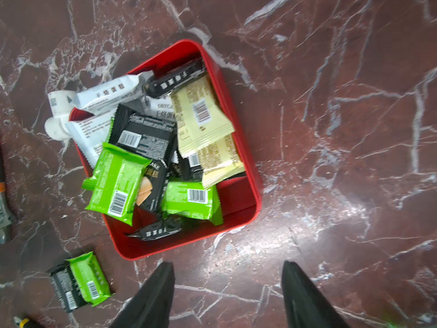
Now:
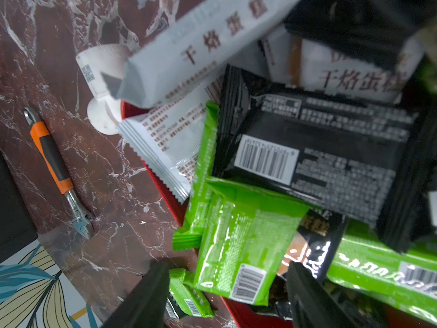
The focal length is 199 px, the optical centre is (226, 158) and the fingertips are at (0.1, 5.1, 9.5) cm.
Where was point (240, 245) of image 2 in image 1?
[115, 178]
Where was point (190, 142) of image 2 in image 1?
[102, 136]
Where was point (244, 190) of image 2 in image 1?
[119, 150]
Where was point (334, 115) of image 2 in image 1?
[153, 123]
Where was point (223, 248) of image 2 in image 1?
[106, 179]
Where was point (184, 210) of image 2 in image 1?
[93, 169]
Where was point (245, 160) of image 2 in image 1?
[122, 139]
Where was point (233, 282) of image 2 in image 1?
[110, 201]
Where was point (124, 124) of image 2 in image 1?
[69, 123]
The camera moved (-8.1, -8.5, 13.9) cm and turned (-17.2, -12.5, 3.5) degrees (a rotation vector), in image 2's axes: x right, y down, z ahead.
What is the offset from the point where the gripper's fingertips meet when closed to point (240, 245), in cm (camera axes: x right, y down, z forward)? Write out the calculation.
In image 1: (115, 178)
Lens distortion: small
With the camera's turn undone = (115, 178) rotated by (17.2, 12.5, -3.5) degrees = (165, 123)
Parallax in y = 123 - 245 = -122 px
Pixels from centre = 123 - 158 = -35 px
Depth = (focal length * move down - pixels from centre * move ahead) / parallax = (199 * (-8.5) - (-35) * 13.9) / (-122) = (-1691.5 - (-486.5)) / (-122) = -1205 / (-122) = 9.9 cm
Right of the camera ≈ 0.7 cm
Down from the camera ≈ 4.0 cm
From the fingertips = (right, down, depth) - fingertips = (0.7, 4.0, 9.9) - (0.1, 5.1, 9.5) = (0.6, -1.1, 0.4) cm
Between the fingers? maybe
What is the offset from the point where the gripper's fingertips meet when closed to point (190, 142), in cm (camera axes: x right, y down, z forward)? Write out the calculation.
In image 1: (102, 136)
Lens distortion: small
With the camera's turn undone = (102, 136) rotated by (17.2, 12.5, -3.5) degrees = (147, 84)
Parallax in y = 84 - 142 = -58 px
Pixels from centre = 84 - 158 = -74 px
Depth = (focal length * move down - pixels from centre * move ahead) / parallax = (199 * (-8.5) - (-74) * 13.9) / (-58) = (-1691.5 - (-1028.6)) / (-58) = -662.9 / (-58) = 11.4 cm
Right of the camera = (x - centre x) * depth / focal length = (190 - 226) * 11.4 / 199 = -2.1 cm
Down from the camera = (y - centre y) * depth / focal length = (142 - 158) * 11.4 / 199 = -0.9 cm
From the fingertips = (right, down, depth) - fingertips = (-2.1, -0.9, 11.4) - (0.1, 5.1, 9.5) = (-2.2, -6.0, 1.9) cm
Between the fingers? no
